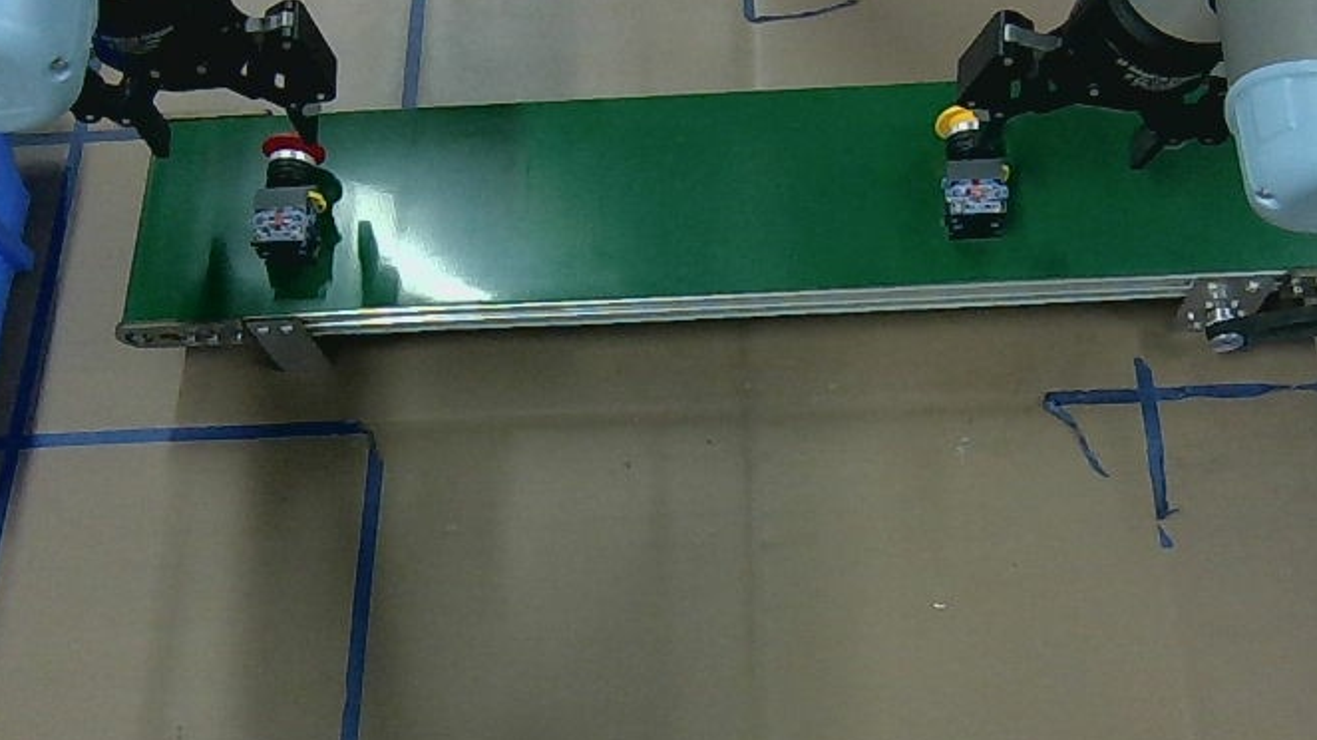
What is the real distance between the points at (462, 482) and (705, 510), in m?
0.154
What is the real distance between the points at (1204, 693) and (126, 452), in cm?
68.5
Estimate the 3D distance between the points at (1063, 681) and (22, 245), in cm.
73.9
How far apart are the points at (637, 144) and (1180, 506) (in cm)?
40.7
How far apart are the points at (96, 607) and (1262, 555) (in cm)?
71.0
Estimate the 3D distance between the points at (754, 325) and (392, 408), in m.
0.241
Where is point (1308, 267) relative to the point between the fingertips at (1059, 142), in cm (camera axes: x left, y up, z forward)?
-15.3, -7.1, 1.9
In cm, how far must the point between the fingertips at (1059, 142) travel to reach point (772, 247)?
18.1
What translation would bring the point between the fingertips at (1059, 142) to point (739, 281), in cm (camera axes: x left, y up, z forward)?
18.7, -7.8, 3.3
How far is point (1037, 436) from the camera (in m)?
0.868
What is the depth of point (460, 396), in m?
0.903
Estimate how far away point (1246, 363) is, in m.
0.875
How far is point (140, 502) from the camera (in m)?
0.882
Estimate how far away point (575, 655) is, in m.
0.828
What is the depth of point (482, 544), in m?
0.861
